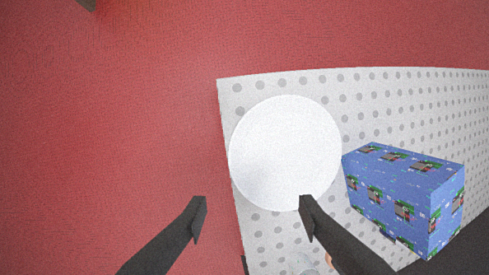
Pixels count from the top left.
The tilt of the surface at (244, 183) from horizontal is 31 degrees.
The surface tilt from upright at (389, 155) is 0 degrees.
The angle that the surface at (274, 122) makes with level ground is 0 degrees.
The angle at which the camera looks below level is 79 degrees.
